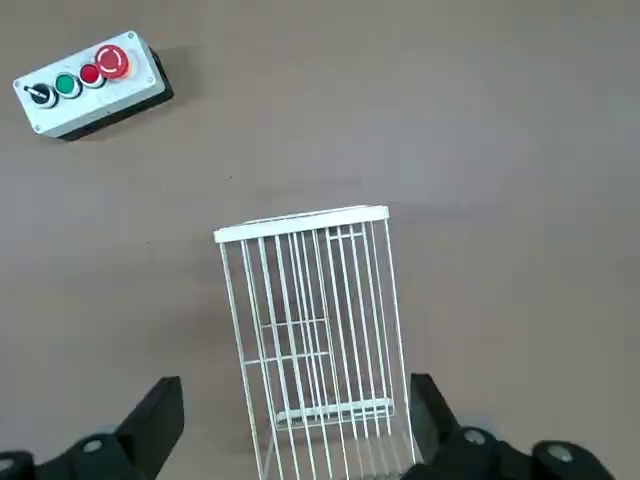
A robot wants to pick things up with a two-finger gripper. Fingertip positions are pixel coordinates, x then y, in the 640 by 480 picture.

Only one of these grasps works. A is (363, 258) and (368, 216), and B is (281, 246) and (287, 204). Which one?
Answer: B

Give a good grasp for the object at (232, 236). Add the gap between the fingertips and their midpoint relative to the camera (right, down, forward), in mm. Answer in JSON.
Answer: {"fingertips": [[300, 206], [304, 239]], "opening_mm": 35, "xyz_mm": [-20, -20, 413]}

